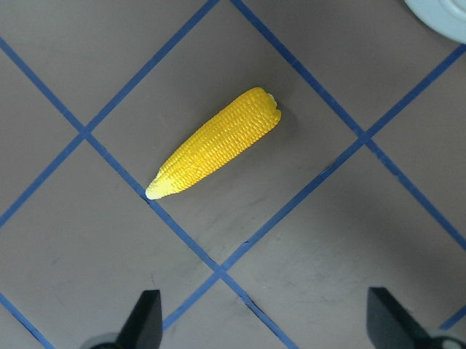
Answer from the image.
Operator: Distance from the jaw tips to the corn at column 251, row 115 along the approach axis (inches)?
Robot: About 8.0 in, forward only.
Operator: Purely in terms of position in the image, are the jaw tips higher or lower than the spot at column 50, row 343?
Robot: The jaw tips are higher in the image.
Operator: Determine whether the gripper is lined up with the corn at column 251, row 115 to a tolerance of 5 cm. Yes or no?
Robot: no
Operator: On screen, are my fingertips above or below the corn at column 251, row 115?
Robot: The fingertips appear below the corn at column 251, row 115 in the image.
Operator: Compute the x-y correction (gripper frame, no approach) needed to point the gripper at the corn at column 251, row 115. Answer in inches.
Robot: It's 0.2 in right and 3.9 in up.
